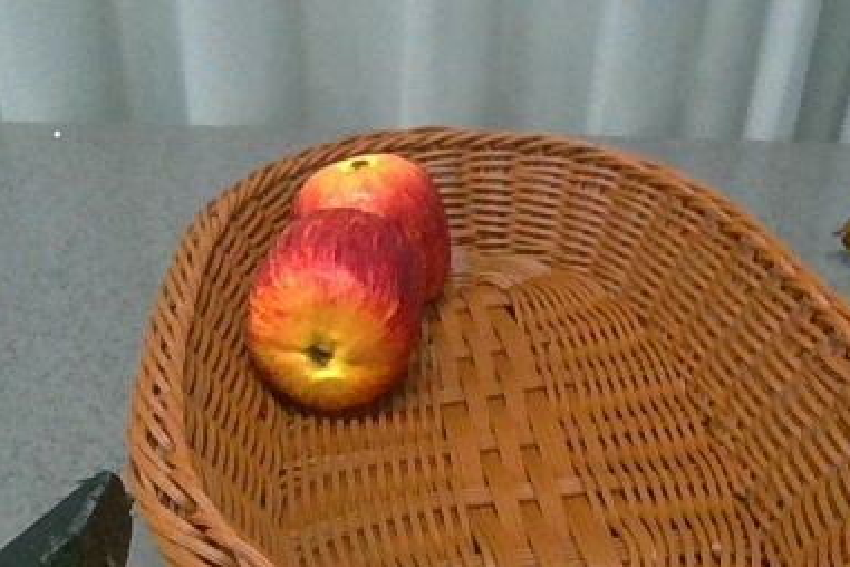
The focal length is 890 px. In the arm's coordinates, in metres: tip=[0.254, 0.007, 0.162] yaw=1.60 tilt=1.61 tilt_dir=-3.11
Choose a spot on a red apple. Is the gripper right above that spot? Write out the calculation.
Red apple: at (380, 184)
Going straight down, the gripper lands: below the image
Gap right in the image ≈ -0.017 m
Gap up in the image ≈ 0.273 m
Image right, in the arm's axes = (cos(yaw), sin(yaw)) = (cos(1.60), sin(1.60)) = (-0.029, 1.000)
Image up, in the arm's axes = (-sin(yaw), cos(yaw)) = (-1.000, -0.029)
Move = gap right · image right + gap up · image up = -0.017 · (-0.029, 1.000) + 0.273 · (-1.000, -0.029) = (-0.273, -0.025) m
Target = tip + move = (0.254, 0.007) + (-0.273, -0.025) = (-0.019, -0.018) m
Distance to move = √((-0.273)² + (-0.025)²) = 0.274 m
Lined up (within 0.02 m)? 0.274 ≥ 0.02, so no
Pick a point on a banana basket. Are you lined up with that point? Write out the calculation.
Banana basket: at (583, 552)
Going straight down, the gripper lands: below the image
Gap right in the image ≈ 0.051 m
Gap up in the image ≈ 0.135 m
Image right, in the arm's axes = (cos(yaw), sin(yaw)) = (cos(1.60), sin(1.60)) = (-0.029, 1.000)
Image up, in the arm's axes = (-sin(yaw), cos(yaw)) = (-1.000, -0.029)
Move = gap right · image right + gap up · image up = 0.051 · (-0.029, 1.000) + 0.135 · (-1.000, -0.029) = (-0.136, 0.047) m
Target = tip + move = (0.254, 0.007) + (-0.136, 0.047) = (0.118, 0.054) m
Distance to move = √((-0.136)² + 0.047²) = 0.144 m
Lined up (within 0.02 m)? 0.144 ≥ 0.02, so no
